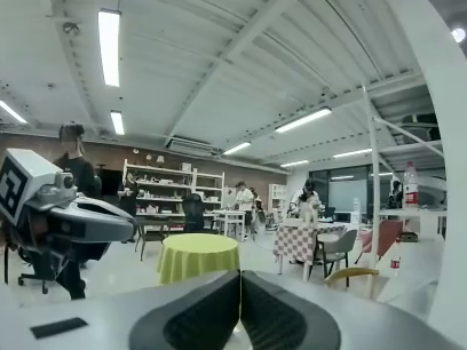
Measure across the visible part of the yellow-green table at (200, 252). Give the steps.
Actual span ≈ 60.1 cm
Edges: (158, 261), (237, 245)
Span in the image = √((237 - 158)² + (261 - 245)²) = 81 px
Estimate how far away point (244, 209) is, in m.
4.62
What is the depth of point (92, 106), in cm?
275.8
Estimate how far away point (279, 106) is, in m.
3.11
